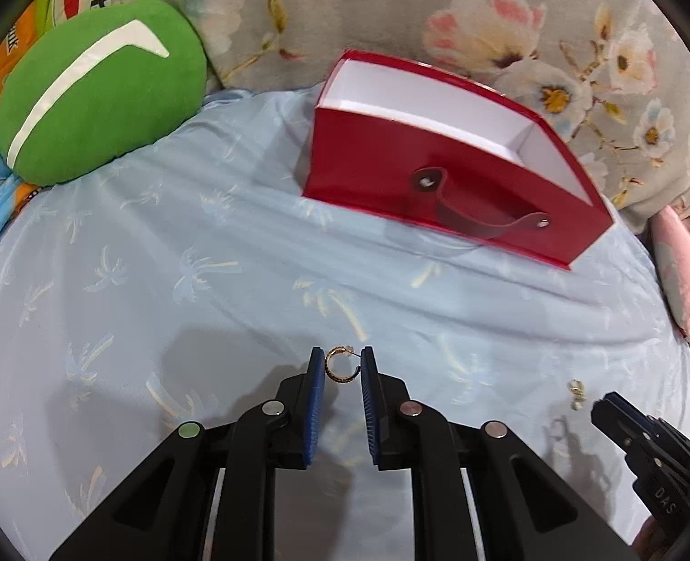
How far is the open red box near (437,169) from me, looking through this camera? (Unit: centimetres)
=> 19.1 cm
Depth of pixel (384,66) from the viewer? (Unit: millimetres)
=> 310 mm
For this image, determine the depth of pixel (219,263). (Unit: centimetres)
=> 17.5 cm
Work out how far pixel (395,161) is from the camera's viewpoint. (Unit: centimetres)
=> 19.7 cm
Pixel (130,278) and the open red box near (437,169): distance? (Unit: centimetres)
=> 23.7 cm
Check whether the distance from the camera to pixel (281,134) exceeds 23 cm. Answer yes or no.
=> Yes
